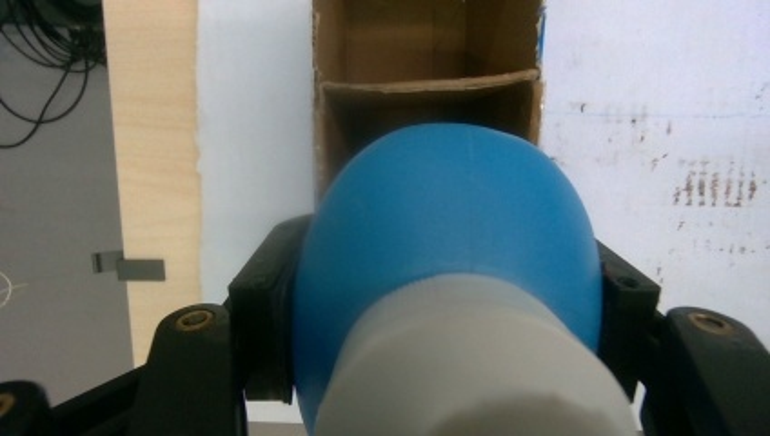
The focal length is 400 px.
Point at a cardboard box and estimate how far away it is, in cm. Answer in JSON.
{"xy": [424, 60], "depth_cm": 32.0}
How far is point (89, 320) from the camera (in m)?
1.091
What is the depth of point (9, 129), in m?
1.004
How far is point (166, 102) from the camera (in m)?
0.347
